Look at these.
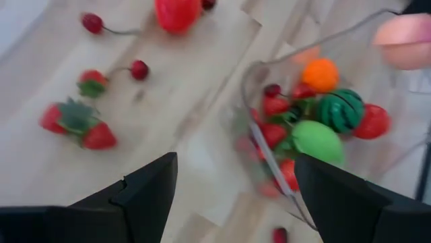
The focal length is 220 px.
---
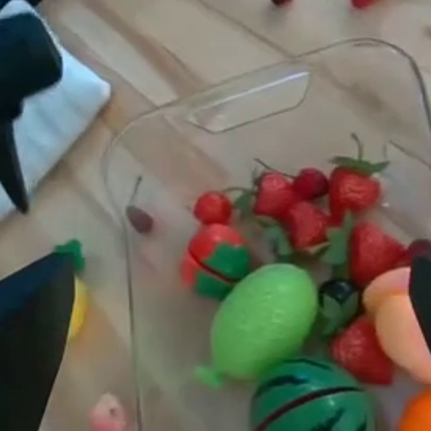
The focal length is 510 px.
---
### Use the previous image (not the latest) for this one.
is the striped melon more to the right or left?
right

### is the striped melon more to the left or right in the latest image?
right

